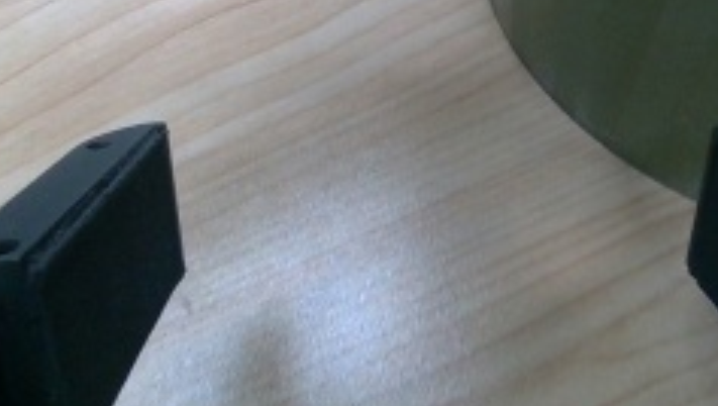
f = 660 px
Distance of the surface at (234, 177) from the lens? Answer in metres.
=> 0.145 metres
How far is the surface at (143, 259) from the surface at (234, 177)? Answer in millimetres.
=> 54 millimetres
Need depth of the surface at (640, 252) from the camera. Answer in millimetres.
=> 124 millimetres
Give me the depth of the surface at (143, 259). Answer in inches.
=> 3.6 inches
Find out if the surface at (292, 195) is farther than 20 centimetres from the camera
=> no
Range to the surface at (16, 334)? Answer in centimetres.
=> 7.1 centimetres
